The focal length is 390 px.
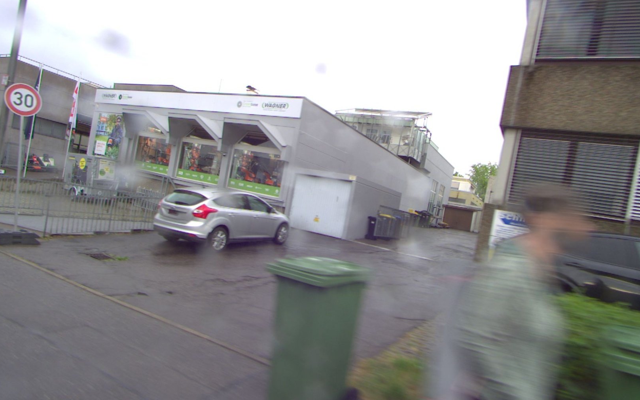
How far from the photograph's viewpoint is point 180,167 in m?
24.6

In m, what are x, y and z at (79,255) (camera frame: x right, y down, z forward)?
(-4.84, 1.08, 7.75)

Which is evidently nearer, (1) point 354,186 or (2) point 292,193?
(1) point 354,186

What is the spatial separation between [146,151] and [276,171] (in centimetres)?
905

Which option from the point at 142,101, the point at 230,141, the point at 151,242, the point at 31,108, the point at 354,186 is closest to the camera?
the point at 31,108

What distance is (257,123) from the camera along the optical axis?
52.0 feet

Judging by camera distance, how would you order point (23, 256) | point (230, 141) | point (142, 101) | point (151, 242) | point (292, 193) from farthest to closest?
point (142, 101), point (230, 141), point (292, 193), point (151, 242), point (23, 256)

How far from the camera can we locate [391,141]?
3718cm

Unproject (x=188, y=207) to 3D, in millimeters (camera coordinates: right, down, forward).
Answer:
(-3013, 177, 8855)

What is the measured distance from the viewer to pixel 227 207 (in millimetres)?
9518

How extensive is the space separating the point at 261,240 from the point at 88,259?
4416 mm

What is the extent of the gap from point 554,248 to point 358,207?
46.0ft

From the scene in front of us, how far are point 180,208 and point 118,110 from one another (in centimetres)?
1684

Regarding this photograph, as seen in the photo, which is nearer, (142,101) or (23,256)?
(23,256)

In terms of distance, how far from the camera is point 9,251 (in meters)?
7.10

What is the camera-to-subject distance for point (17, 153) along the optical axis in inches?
1142

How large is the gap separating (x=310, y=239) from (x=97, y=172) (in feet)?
41.4

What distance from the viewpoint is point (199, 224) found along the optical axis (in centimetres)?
882

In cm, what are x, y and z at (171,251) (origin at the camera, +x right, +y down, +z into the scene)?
(-348, 117, 909)

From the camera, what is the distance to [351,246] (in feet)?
44.4

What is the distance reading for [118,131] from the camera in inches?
873

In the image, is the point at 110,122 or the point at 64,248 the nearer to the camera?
the point at 64,248

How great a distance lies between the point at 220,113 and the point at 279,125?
3.47 m
